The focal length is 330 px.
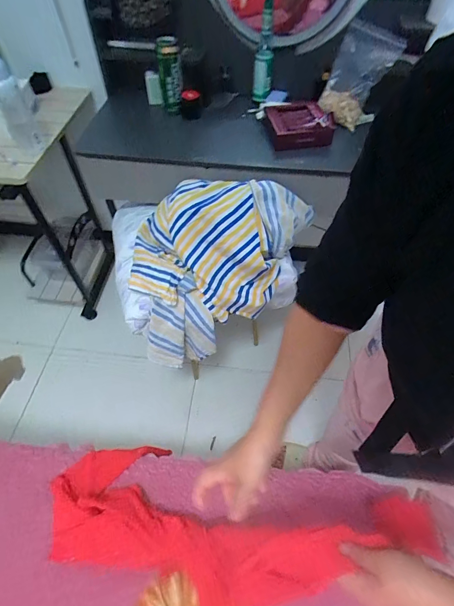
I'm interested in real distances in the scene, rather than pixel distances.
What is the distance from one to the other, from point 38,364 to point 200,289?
0.911 meters

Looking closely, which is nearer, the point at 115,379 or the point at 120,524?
the point at 120,524

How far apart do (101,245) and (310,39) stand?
1.212m

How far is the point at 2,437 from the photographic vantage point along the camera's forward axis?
120.5cm

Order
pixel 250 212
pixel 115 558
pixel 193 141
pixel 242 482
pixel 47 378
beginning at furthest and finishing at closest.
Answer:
pixel 47 378
pixel 193 141
pixel 250 212
pixel 115 558
pixel 242 482

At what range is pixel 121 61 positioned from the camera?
954 mm

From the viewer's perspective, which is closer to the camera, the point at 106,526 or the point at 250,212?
the point at 106,526

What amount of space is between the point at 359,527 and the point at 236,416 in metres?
0.669

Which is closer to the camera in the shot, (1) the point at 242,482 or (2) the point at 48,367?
(1) the point at 242,482

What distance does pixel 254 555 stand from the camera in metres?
0.451

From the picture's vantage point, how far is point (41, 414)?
1.260 metres

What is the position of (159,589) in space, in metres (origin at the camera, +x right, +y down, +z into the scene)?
(-0.106, 0.445, 0.512)

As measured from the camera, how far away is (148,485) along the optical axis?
0.625 m

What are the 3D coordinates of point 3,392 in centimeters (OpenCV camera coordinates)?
(-89.0, 35.6, 131.0)

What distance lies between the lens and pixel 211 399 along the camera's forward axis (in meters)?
1.251

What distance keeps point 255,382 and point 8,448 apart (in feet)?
2.707

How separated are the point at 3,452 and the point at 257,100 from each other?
45.02 inches

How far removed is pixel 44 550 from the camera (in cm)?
55.9

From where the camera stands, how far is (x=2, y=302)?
1.402 metres

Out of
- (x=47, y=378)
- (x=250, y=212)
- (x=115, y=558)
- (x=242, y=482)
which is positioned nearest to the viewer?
(x=242, y=482)

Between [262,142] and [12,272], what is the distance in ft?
3.723

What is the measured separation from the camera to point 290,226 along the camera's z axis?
2.654 ft

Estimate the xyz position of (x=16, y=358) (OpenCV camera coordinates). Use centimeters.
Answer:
(-87.4, 23.1, 136.5)
